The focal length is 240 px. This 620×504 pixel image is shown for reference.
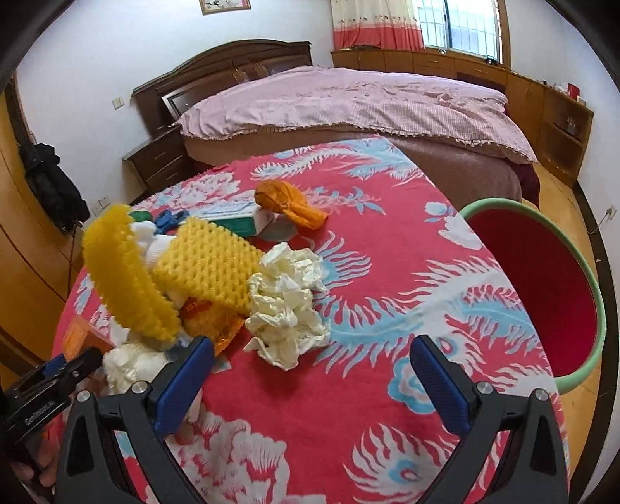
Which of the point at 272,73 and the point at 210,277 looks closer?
the point at 210,277

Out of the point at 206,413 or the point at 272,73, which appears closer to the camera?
the point at 206,413

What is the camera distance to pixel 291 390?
5.10 inches

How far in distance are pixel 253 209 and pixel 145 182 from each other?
1.651 metres

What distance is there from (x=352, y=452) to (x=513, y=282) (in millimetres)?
369

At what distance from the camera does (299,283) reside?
141 mm

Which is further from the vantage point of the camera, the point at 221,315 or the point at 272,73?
the point at 272,73

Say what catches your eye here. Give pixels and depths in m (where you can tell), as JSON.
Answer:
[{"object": "orange box", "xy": [79, 335]}, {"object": "orange wrapper", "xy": [209, 316], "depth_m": 0.151}, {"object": "teal carton", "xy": [236, 218], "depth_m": 0.196}]

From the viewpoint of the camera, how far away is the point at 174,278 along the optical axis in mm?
120

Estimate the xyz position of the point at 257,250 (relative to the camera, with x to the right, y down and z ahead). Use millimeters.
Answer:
(-40, -14, 177)

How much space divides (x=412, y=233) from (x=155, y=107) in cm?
212.4

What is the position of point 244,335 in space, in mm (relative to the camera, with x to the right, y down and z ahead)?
(-47, 47, 159)

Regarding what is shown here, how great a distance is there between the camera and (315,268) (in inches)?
6.20

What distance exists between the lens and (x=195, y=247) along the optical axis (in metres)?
0.137

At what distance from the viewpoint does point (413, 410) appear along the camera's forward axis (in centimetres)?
10.8

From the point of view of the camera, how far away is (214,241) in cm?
14.8

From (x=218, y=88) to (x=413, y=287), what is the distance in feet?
7.420

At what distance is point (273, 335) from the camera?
125 millimetres
